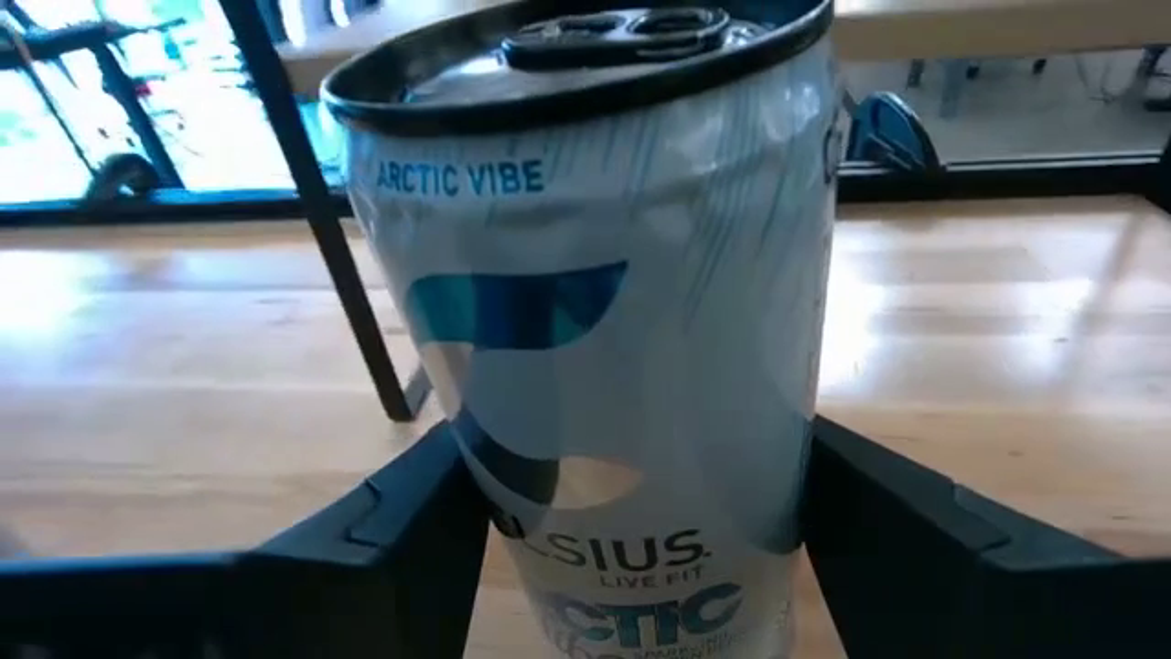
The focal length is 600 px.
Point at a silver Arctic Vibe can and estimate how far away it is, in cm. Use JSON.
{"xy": [591, 140], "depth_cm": 5.1}
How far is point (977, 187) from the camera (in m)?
0.366
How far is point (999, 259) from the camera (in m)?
0.314
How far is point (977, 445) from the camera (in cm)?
21.6
